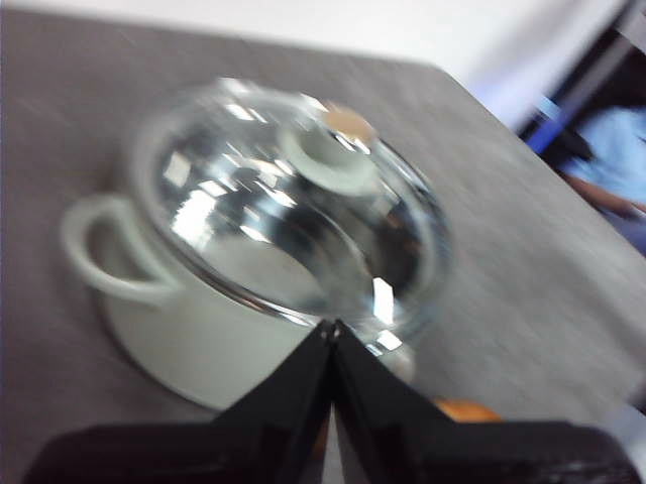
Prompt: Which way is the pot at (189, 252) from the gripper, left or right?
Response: left

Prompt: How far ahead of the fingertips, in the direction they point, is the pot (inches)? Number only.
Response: 4.6

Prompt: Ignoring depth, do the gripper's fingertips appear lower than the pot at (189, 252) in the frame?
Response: yes

